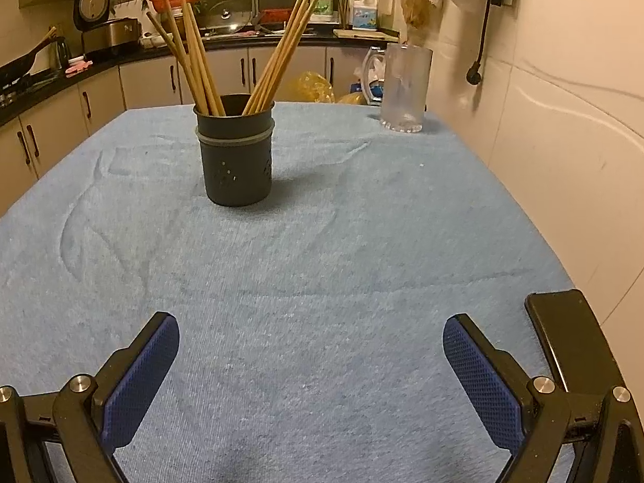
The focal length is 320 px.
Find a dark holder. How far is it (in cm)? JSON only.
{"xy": [234, 140], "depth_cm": 28.5}
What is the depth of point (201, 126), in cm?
28.5
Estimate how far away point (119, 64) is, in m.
1.324
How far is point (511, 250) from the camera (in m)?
0.285
